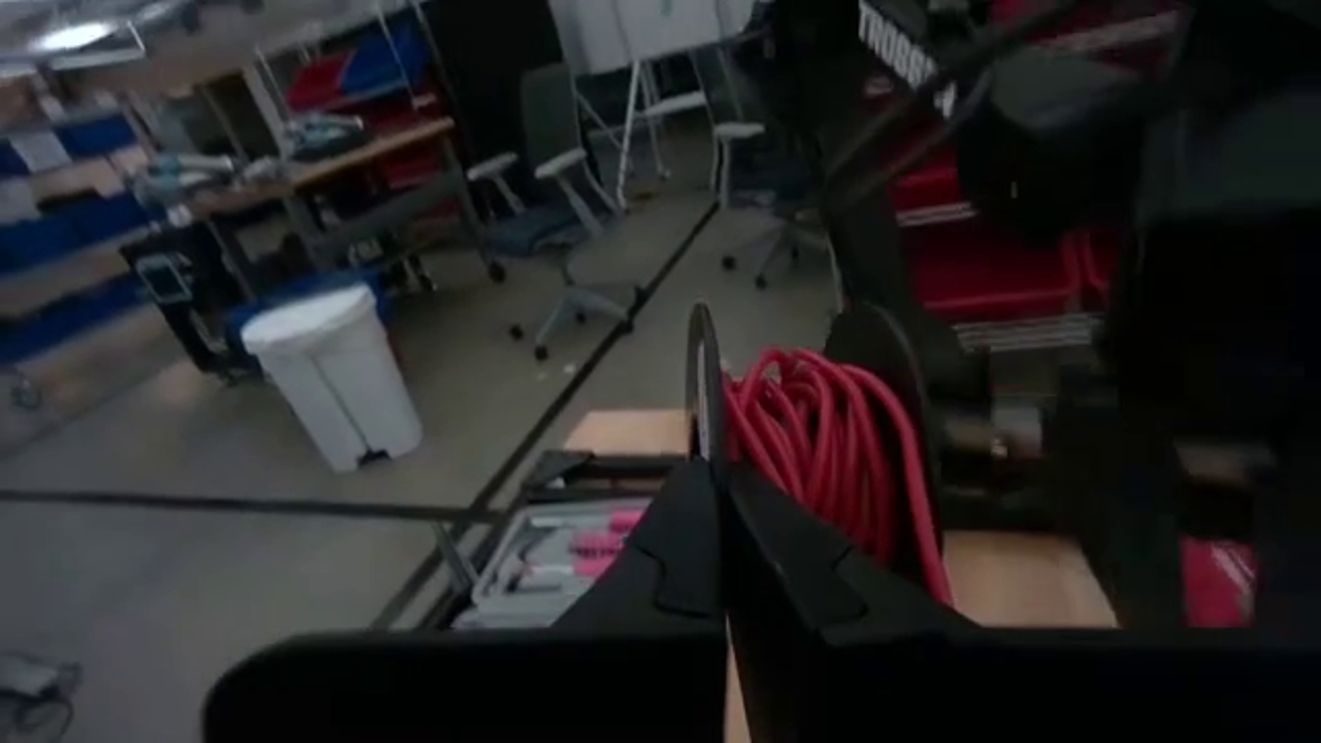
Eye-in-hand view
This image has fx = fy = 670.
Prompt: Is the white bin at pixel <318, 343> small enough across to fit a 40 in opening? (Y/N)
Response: Y

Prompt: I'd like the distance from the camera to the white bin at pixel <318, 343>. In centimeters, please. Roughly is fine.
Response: ~229 cm

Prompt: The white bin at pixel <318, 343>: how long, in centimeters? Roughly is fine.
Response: ~63 cm

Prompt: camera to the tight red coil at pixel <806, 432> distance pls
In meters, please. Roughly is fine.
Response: ~0.12 m

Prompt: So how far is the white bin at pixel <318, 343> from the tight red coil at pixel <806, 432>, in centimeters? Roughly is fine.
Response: ~249 cm

